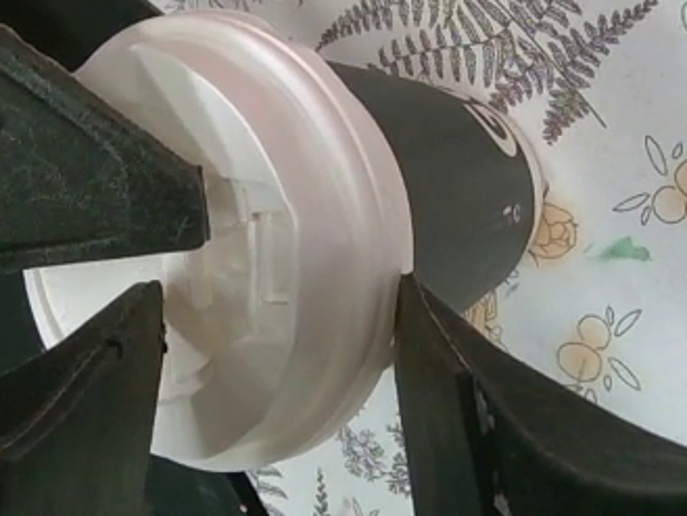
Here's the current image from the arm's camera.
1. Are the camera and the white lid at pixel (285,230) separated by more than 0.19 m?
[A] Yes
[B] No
B
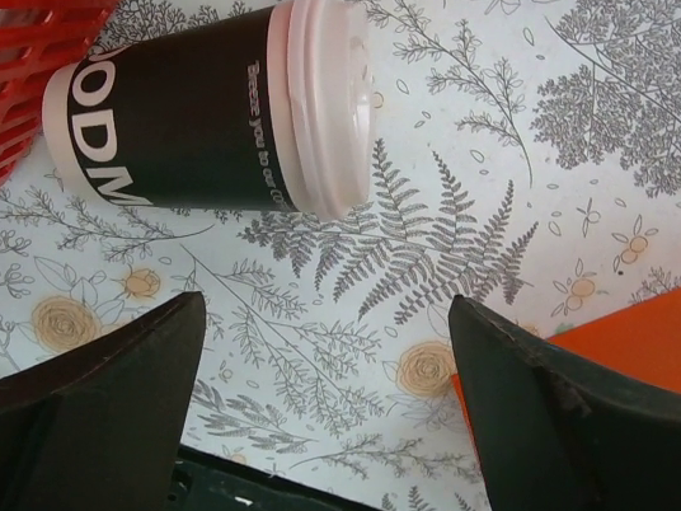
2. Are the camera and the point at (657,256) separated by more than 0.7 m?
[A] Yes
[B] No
B
